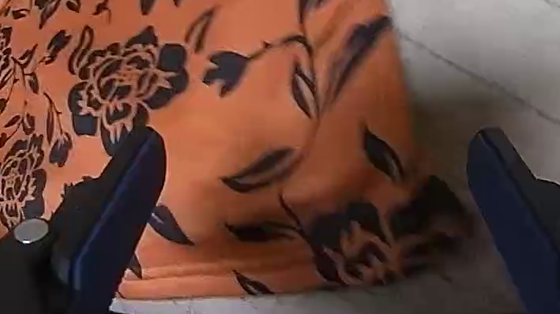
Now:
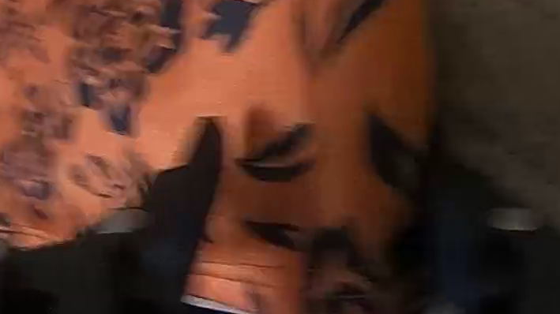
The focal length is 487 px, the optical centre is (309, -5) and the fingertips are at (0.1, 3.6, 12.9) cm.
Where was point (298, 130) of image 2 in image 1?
[278, 153]
